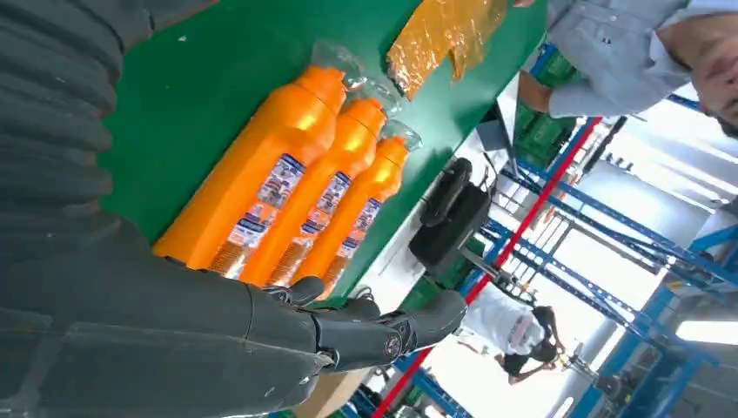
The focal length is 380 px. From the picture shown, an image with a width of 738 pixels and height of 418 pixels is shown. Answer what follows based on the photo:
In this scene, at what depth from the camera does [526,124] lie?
2.330 metres

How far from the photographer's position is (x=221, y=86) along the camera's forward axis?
32.8 cm

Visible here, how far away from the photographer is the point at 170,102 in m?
0.300

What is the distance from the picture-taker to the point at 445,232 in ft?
3.242

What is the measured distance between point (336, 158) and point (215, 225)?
0.152 meters

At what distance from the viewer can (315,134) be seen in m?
0.360

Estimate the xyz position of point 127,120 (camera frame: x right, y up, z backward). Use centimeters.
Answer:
(-18.4, 7.0, -28.3)

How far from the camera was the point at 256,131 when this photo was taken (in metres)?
0.349

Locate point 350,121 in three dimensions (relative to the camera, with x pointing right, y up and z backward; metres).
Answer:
(-0.022, 0.103, -0.427)

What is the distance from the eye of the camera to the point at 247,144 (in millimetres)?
347

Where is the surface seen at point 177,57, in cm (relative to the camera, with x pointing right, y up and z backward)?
(-14.7, 11.8, -28.4)

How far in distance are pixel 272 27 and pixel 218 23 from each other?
2.09 inches

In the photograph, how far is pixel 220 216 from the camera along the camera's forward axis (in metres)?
0.339

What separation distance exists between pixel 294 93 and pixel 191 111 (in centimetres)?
9.1

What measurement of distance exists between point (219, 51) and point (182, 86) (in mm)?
42

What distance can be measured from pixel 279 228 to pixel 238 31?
19.6cm

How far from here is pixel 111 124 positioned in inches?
10.87
